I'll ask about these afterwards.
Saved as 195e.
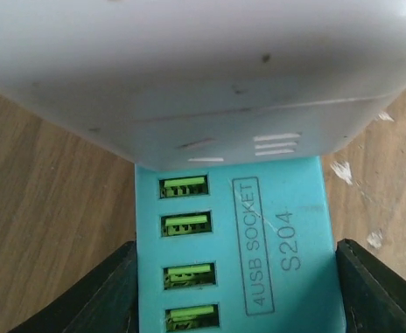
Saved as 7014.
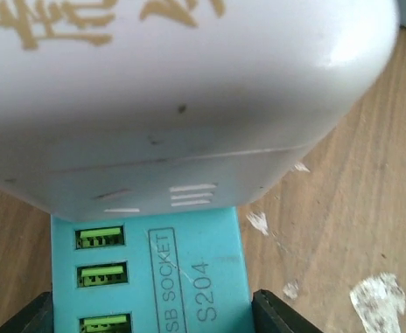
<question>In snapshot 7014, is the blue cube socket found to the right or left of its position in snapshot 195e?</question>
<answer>left</answer>
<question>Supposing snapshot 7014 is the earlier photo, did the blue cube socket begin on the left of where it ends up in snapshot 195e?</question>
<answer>yes</answer>
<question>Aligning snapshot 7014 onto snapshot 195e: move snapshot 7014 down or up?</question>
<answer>up</answer>
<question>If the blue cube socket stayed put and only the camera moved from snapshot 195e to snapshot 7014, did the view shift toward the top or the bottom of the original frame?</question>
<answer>the top</answer>
